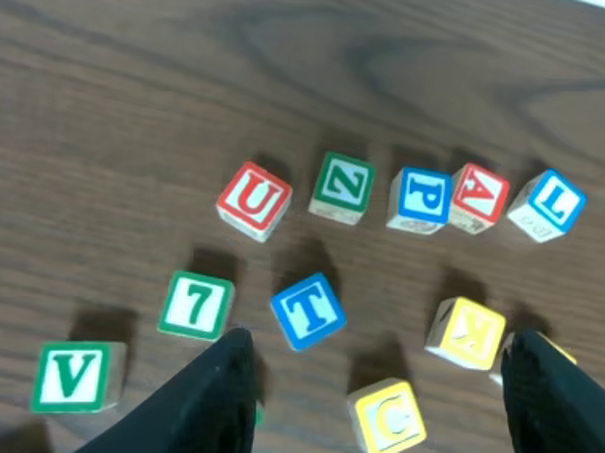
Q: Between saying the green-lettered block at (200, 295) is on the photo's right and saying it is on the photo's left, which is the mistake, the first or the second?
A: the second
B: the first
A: B: the first
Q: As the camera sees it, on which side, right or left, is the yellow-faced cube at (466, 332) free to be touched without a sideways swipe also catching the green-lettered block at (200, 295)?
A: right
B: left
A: A: right
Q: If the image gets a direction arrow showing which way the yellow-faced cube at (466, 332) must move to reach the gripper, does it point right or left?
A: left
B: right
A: A: left
